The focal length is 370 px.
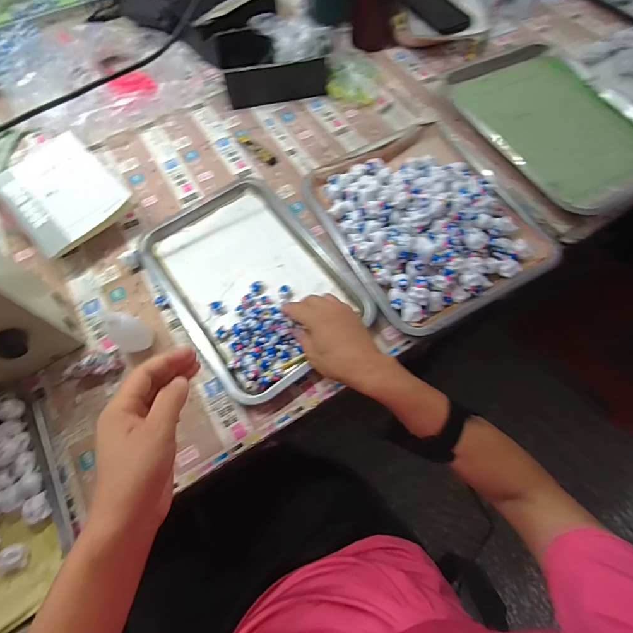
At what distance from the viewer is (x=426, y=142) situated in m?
0.596

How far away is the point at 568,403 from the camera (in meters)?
1.155

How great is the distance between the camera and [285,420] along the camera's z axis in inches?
17.37

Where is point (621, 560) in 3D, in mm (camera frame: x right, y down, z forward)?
(220, 175, 268)

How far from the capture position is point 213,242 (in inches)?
21.47

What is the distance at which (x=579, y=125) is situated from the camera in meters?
0.575

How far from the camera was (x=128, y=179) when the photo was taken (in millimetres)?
604

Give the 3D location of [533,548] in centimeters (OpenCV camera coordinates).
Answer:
(19.9, 21.2, 34.3)

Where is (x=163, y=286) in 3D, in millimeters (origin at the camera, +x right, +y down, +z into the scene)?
(-207, -41, 507)

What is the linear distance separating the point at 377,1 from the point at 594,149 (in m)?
0.422

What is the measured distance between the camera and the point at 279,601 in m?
0.392

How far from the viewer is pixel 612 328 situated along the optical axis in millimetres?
1038

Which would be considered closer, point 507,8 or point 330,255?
point 330,255

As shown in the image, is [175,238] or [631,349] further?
[631,349]

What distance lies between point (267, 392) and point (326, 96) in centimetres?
54.8

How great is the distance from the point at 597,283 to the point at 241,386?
1.014 meters

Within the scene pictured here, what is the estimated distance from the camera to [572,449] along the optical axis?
1.042m

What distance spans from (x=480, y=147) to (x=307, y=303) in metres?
0.385

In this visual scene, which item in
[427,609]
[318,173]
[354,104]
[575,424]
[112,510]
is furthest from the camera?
[575,424]

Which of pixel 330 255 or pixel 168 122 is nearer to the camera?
pixel 330 255

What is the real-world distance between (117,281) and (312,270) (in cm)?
27.4

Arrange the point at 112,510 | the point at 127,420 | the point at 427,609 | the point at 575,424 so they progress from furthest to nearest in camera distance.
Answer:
the point at 575,424
the point at 427,609
the point at 127,420
the point at 112,510

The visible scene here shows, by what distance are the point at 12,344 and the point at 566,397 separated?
4.444ft
